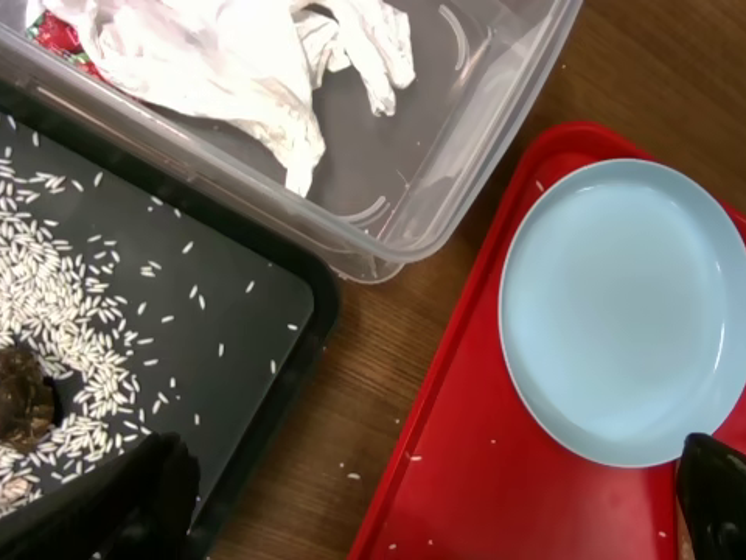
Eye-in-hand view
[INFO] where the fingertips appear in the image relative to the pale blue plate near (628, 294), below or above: below
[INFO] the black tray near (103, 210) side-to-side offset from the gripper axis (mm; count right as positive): -161
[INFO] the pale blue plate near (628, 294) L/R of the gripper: right
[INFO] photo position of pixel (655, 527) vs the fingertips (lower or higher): lower
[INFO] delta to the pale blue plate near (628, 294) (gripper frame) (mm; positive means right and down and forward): (122, 77, 215)
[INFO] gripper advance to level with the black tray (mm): 161
